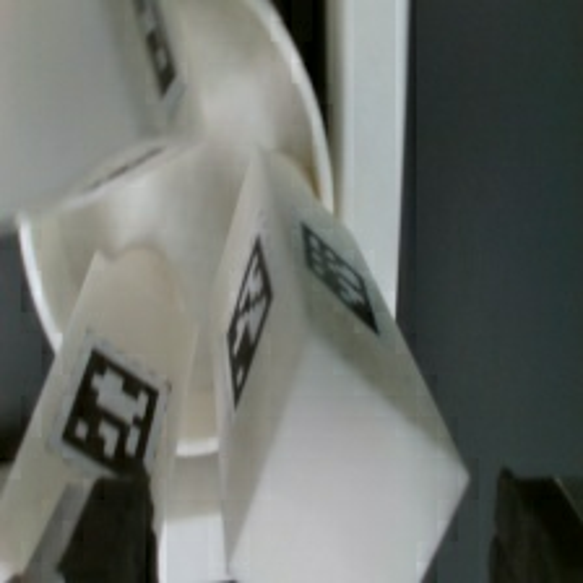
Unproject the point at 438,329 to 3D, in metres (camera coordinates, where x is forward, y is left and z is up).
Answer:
(0.193, -0.067, -0.011)

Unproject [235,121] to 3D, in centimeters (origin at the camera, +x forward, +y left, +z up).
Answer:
(15.0, 2.2, 3.4)

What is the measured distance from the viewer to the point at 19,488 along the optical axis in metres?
0.097

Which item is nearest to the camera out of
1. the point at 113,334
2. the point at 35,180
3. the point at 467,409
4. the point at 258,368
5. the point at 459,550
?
the point at 35,180

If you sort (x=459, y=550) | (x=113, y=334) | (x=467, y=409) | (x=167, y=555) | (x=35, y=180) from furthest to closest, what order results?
(x=459, y=550) → (x=467, y=409) → (x=167, y=555) → (x=113, y=334) → (x=35, y=180)

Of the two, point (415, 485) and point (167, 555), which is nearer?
point (415, 485)

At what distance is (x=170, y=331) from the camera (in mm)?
138

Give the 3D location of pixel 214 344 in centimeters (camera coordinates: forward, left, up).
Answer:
(12.4, 2.5, -1.0)

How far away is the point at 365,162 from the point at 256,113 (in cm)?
4.2

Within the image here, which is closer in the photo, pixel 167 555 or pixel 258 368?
pixel 258 368

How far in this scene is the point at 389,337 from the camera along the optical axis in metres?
0.097

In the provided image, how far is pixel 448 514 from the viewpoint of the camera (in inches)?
3.20

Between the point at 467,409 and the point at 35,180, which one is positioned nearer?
the point at 35,180

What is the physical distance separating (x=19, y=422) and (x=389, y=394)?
6.76 inches

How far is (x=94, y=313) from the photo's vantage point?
0.126 metres

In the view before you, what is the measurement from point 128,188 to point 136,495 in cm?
9.4

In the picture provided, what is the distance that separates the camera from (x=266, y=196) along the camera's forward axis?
11.0 centimetres

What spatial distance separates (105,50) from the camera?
0.064 m

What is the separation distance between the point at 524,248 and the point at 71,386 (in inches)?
7.23

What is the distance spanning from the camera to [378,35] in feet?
0.419

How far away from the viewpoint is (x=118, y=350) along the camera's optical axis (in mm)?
125

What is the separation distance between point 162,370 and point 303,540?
0.220 ft

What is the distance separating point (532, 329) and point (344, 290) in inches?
5.68
